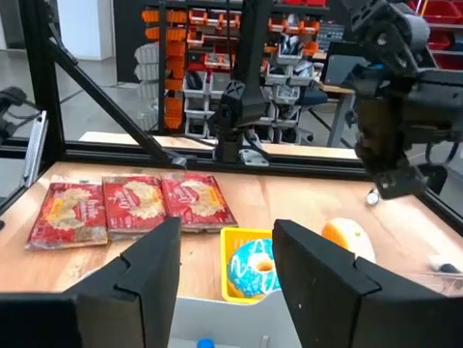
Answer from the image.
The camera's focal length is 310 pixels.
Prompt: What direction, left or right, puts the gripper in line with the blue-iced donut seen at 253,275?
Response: right

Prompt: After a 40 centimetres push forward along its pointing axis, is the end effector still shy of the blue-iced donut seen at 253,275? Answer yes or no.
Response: no

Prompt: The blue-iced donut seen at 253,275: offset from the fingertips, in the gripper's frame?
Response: 4.7 centimetres right, 14.9 centimetres down, 16.2 centimetres forward

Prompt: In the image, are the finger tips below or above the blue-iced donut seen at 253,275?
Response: above

